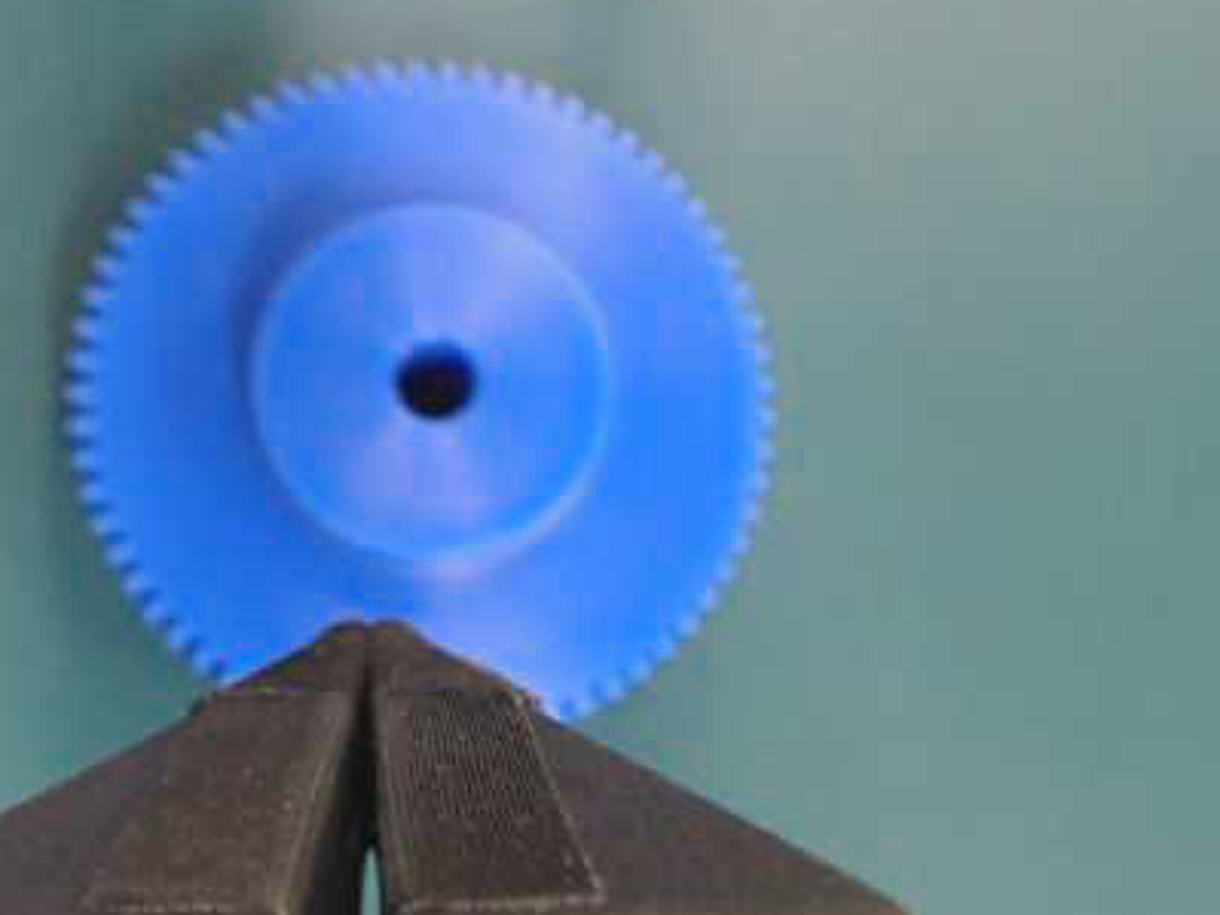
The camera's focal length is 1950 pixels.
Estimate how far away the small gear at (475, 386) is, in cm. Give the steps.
Actual span: about 10.5 cm
Edges: (75, 344), (771, 418)
Span in the image = sqrt((771 - 75)^2 + (418 - 344)^2) = 700 px
Distance from the camera = focal length * actual span / span in the image = 1950 * 10.5 / 700 = 29.2 cm
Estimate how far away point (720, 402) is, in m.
0.29
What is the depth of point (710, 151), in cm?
31.3
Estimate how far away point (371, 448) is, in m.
0.28
